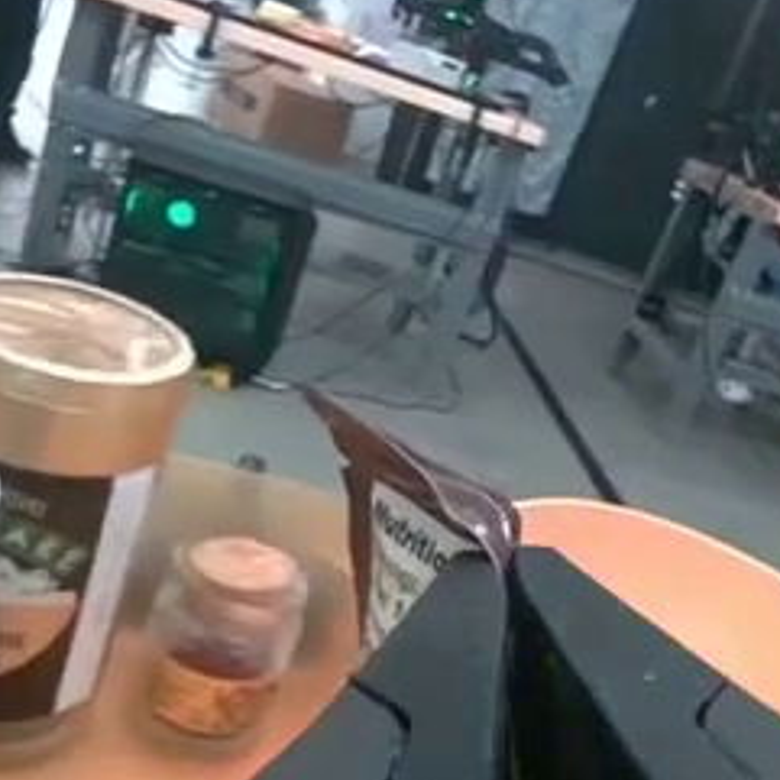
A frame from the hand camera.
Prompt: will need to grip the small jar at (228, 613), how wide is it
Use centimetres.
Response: Around 3.7 centimetres

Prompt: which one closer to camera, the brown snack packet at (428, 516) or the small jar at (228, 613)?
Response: The brown snack packet

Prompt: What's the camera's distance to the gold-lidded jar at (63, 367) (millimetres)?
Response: Around 225 millimetres

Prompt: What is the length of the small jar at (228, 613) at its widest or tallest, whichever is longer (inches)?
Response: Around 2.1 inches

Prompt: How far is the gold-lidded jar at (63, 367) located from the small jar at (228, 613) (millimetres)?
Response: Around 86 millimetres

